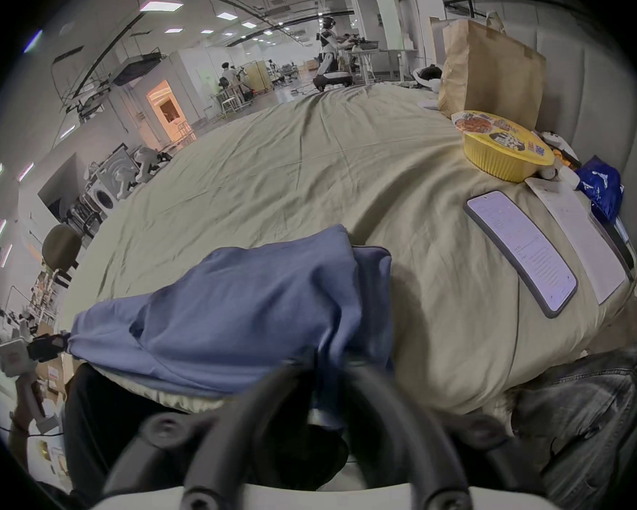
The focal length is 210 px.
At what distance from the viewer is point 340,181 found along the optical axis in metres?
0.275

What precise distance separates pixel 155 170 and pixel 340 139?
105.9 cm

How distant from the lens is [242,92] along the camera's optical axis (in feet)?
14.846

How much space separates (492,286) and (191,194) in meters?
0.540

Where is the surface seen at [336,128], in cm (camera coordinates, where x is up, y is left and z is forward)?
(28.3, -3.9, 40.7)

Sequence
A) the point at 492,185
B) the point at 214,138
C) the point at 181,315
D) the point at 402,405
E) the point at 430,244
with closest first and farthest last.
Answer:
1. the point at 402,405
2. the point at 181,315
3. the point at 430,244
4. the point at 492,185
5. the point at 214,138

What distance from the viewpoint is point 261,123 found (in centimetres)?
62.1

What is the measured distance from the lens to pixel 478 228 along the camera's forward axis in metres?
0.178

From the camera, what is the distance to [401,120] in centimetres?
37.9

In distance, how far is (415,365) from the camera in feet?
0.404

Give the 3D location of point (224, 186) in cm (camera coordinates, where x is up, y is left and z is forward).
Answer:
(13.6, 18.5, 36.5)

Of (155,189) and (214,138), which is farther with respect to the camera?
(214,138)

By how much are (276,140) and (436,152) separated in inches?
14.18

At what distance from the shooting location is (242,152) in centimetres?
46.3

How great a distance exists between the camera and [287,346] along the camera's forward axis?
0.371 feet

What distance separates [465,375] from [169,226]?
0.487m

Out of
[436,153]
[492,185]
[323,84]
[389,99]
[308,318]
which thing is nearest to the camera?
[308,318]

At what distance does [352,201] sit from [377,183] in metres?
0.048

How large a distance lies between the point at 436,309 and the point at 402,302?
2.9 centimetres

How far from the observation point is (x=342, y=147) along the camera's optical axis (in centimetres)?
34.0

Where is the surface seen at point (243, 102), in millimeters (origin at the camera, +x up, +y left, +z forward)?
(4220, 2088, 4478)

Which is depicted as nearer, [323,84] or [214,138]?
[214,138]

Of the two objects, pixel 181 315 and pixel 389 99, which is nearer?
pixel 181 315
